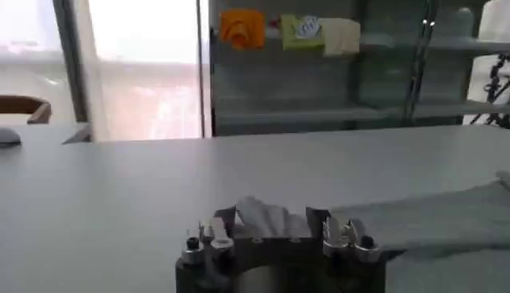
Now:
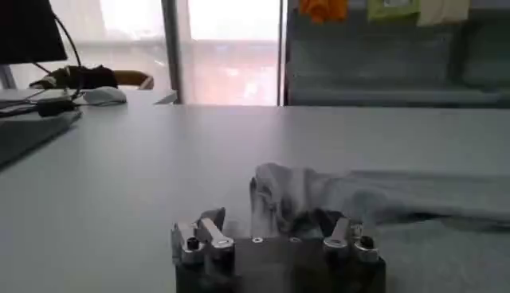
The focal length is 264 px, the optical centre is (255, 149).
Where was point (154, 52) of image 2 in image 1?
[49, 71]
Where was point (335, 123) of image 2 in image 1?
[275, 154]
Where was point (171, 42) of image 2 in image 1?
[72, 62]
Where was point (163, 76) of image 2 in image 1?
[63, 100]
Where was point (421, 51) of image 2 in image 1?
[326, 76]
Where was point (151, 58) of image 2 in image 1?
[45, 78]
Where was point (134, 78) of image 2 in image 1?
[22, 105]
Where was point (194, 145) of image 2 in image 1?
[131, 198]
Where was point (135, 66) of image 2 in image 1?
[24, 89]
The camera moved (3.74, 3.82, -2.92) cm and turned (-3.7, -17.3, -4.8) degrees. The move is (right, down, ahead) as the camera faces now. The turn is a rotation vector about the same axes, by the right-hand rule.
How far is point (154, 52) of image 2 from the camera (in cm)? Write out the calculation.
Match in image 1: (49, 71)
Lens distortion: small
Corrected for the turn = (49, 71) rotated by (3.7, 17.3, 4.8) degrees = (159, 54)
Shift in x = 159 - 154 = 5 px, too small to triangulate
Depth by eye: about 173.0 cm
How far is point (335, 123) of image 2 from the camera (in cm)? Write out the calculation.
Match in image 1: (275, 154)
Lens distortion: small
Corrected for the turn = (275, 154) rotated by (3.7, 17.3, 4.8) degrees = (360, 142)
Shift in x = 360 - 335 = 25 px
Pixels from centre = 360 - 255 = 105 px
Depth = (focal length * move right - pixels from centre * move ahead) / shift = (264 * 3.74 - 105 * (-2.92)) / 25 = (987.36 - (-306.6)) / 25 = 1293.96 / 25 = 51.8 cm
